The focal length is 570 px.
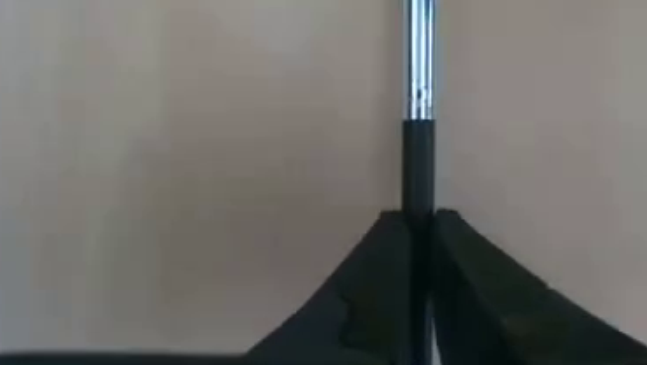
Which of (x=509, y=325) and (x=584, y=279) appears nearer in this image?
(x=509, y=325)

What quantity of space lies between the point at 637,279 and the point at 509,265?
0.07 metres

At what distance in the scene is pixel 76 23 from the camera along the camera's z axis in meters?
0.11

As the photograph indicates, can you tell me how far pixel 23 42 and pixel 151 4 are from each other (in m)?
0.03

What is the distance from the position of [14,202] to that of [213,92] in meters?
0.04

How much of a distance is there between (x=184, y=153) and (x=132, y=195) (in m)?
0.01

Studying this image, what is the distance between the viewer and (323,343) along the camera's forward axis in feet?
0.21

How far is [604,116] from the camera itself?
12.7 cm

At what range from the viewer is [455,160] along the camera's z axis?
12.2 cm

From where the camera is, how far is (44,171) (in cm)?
11.2

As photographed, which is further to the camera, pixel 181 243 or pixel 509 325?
pixel 181 243

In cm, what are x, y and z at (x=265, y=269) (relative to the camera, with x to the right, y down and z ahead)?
(-1.1, 1.7, 11.8)

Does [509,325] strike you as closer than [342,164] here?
Yes

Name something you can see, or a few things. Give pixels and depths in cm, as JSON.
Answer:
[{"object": "thin makeup brush", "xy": [418, 34], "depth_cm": 11.5}]

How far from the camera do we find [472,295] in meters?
0.08

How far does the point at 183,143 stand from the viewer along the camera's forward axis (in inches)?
4.52

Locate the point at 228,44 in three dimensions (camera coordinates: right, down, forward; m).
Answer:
(-0.019, -0.028, 0.115)

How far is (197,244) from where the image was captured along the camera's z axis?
0.380ft
